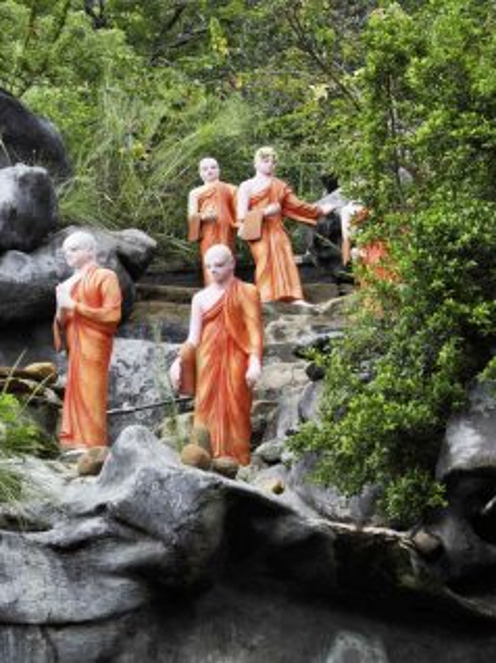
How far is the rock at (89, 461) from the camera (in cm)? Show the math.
Endpoints: (76, 461), (105, 461)
Real size ≈ 17.7 cm
Size in pixels = 105 - 76 = 29 px
Focal length ≈ 2080 px
Depth = focal length × real size / size in pixels = 2080 × 17.7 / 29 = 1269.5 cm
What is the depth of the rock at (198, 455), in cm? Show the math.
Endpoints: (180, 451), (211, 462)
Real size ≈ 20.9 cm
Size in pixels = √((211 - 180)² + (462 - 451)²) = 33 px
Depth = focal length × real size / size in pixels = 2080 × 20.9 / 33 = 1317.3 cm
